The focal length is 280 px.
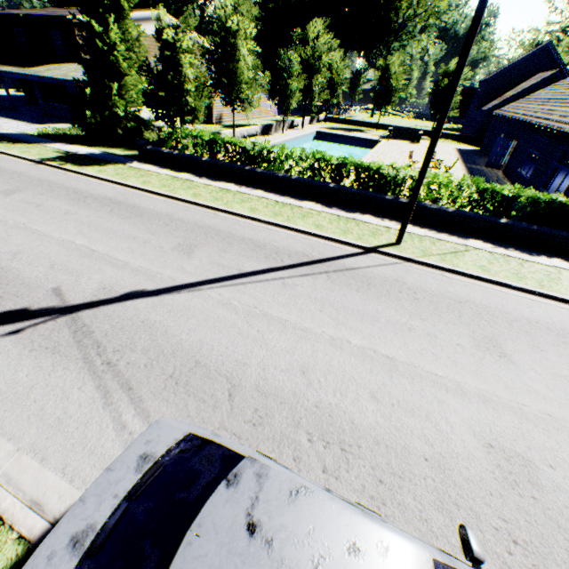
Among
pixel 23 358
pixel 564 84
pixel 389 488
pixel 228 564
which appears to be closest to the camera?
pixel 228 564

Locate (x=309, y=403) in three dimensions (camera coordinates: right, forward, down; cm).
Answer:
(42, 467, 195)

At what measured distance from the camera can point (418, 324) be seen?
256 inches

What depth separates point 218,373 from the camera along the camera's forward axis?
16.3 ft

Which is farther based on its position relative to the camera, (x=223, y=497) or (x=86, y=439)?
(x=86, y=439)

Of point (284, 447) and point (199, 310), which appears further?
point (199, 310)

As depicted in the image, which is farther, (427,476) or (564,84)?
(564,84)

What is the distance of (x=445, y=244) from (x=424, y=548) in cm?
976

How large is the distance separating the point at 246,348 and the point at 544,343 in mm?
6600

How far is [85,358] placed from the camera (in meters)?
5.00

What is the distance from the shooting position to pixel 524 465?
4156 mm

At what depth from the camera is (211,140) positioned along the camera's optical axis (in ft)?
46.1

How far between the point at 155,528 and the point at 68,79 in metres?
29.2

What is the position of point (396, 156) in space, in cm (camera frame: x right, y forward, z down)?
(938, 2372, -1071)

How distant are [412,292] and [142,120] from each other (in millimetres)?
20503

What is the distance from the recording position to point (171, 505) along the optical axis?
7.37 feet

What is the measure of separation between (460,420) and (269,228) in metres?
7.69

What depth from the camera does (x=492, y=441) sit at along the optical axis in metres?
4.41

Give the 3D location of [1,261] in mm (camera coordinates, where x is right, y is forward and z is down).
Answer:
(-7033, 7066, -563)

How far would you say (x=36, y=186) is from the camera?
11.3m

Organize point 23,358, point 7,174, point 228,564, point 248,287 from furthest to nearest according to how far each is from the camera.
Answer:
point 7,174, point 248,287, point 23,358, point 228,564

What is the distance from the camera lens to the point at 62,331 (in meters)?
5.46

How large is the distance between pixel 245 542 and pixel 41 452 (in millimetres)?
3484
